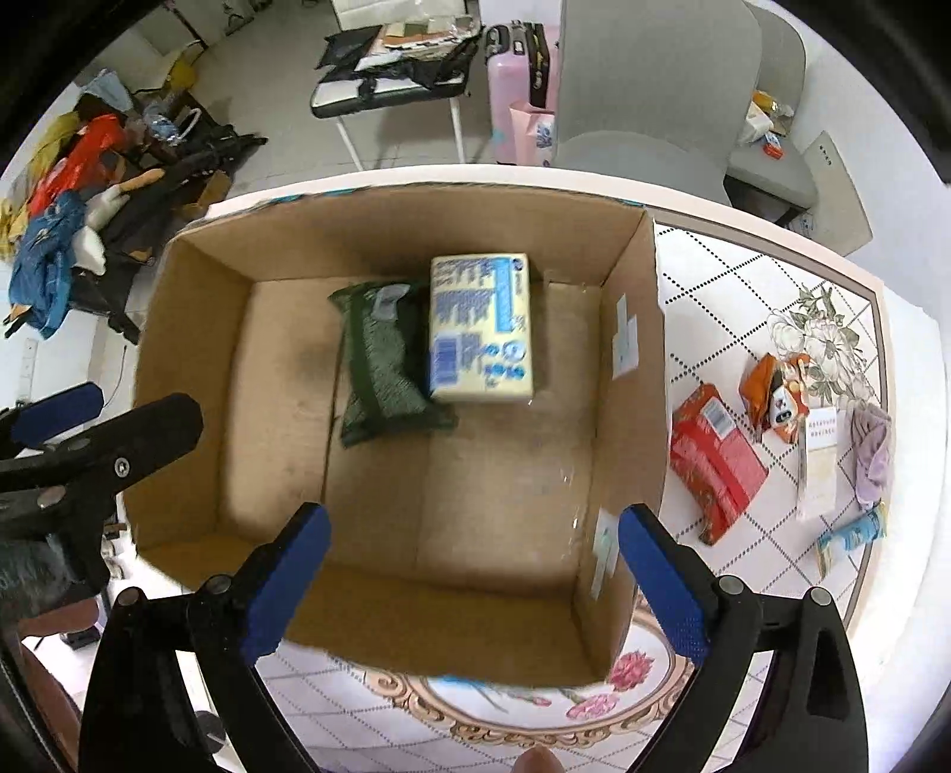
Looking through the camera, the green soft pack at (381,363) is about 8.8 inches away.
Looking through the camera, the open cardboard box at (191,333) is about 8.9 inches away.
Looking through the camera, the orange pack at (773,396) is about 7.8 inches away.
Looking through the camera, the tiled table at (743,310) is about 9.7 inches away.
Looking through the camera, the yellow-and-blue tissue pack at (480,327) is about 8.3 inches away.
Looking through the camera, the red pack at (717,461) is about 8.4 inches away.
